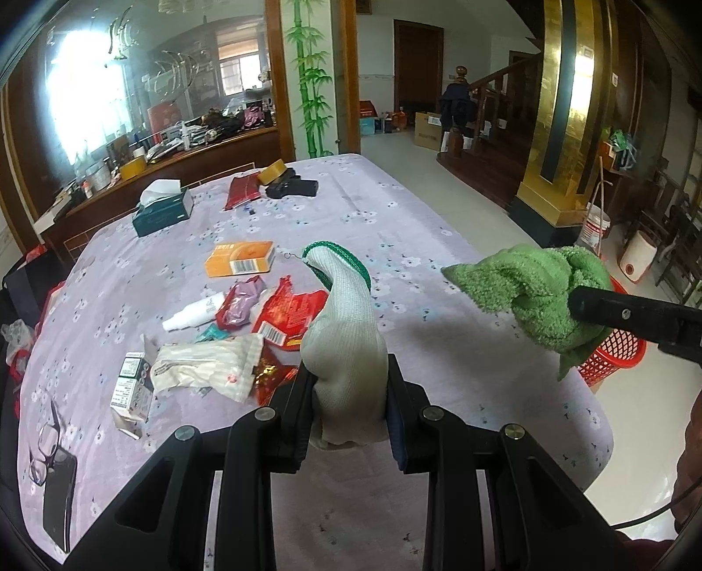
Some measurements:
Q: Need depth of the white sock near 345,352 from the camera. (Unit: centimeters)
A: 9.6 centimeters.
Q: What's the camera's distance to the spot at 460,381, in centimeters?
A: 24.4 centimeters.
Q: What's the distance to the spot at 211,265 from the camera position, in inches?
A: 14.5 inches.
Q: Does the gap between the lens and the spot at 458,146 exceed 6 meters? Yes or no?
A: No.
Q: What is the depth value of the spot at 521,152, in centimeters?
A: 209.9 centimeters.
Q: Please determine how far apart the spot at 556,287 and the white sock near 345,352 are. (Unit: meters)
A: 0.115 meters.
